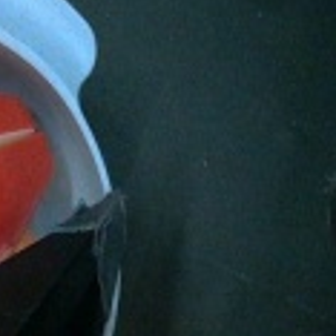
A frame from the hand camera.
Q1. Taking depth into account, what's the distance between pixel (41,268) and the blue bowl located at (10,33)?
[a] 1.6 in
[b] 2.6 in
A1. b

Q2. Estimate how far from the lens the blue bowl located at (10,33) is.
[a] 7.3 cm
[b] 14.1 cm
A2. b

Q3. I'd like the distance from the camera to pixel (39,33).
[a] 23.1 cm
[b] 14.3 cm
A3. b

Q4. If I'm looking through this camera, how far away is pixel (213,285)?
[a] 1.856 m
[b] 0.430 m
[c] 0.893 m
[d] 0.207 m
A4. d

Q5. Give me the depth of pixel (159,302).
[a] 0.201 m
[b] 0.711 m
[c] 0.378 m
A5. a

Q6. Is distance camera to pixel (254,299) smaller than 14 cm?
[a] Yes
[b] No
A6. b

